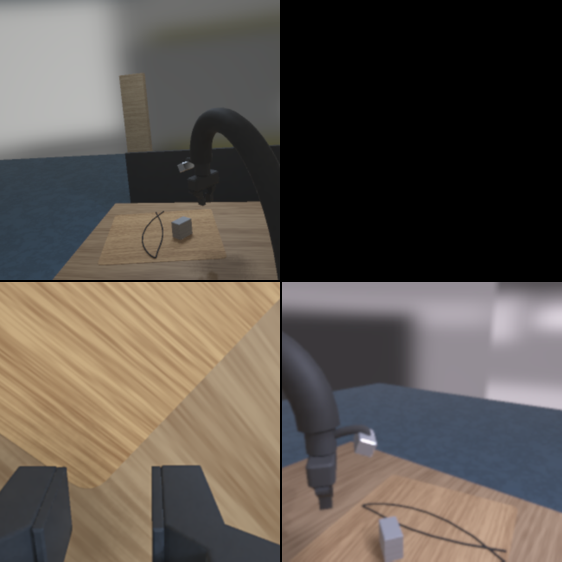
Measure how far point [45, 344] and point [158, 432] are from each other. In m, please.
about 0.080 m

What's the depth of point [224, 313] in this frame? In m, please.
about 0.215 m

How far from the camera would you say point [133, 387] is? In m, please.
about 0.230 m

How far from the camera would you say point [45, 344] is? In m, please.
about 0.220 m

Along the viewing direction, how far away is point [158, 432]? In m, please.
about 0.243 m

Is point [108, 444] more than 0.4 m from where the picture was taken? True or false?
false

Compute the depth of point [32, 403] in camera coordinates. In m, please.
about 0.233 m

